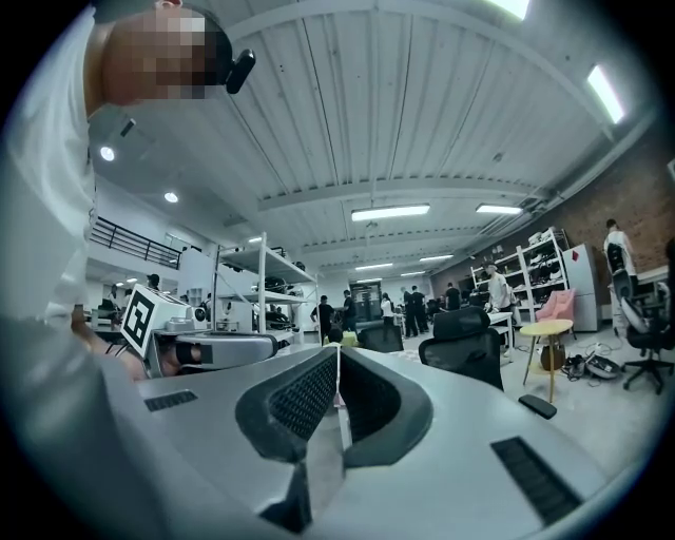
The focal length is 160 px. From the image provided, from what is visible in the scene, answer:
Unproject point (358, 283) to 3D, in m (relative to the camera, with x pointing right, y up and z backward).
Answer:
(0.655, -0.474, -5.225)

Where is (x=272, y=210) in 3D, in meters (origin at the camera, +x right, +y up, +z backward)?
(-0.966, 0.863, -2.178)

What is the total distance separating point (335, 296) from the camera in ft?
16.107

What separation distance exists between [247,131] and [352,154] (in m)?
1.163

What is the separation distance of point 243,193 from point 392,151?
77.87 inches

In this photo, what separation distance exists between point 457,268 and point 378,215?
4170 mm

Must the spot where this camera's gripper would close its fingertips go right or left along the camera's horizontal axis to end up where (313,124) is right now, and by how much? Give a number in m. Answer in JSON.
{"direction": "left", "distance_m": 0.231}

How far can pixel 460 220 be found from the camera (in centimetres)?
325.8

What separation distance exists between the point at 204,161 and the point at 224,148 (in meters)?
0.261

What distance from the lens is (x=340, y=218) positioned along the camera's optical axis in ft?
9.912

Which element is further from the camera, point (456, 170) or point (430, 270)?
point (430, 270)

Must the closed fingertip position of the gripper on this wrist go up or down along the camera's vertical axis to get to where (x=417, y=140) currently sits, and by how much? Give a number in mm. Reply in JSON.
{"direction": "up", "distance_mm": 1507}

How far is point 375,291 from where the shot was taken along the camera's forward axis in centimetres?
510.6

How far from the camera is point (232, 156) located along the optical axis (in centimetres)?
138.4

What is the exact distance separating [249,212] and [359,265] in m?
3.219

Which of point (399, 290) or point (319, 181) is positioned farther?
point (399, 290)

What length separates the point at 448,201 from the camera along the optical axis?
254.8 centimetres

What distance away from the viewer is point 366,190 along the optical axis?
2.042 m

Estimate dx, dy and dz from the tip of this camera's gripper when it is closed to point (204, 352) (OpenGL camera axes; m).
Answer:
(-0.131, -0.033, -0.017)

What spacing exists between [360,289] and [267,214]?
147.37 inches

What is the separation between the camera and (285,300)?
183.2cm

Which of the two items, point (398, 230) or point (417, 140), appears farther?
point (398, 230)

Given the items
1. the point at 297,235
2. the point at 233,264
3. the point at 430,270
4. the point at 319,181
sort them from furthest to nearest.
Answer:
1. the point at 430,270
2. the point at 297,235
3. the point at 319,181
4. the point at 233,264

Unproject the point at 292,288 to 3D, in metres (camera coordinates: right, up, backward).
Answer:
(-0.719, -0.310, -2.453)

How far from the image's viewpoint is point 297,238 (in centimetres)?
366.2

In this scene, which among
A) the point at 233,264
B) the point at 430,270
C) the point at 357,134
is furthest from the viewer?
the point at 430,270

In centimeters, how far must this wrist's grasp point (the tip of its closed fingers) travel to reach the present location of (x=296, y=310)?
333.6
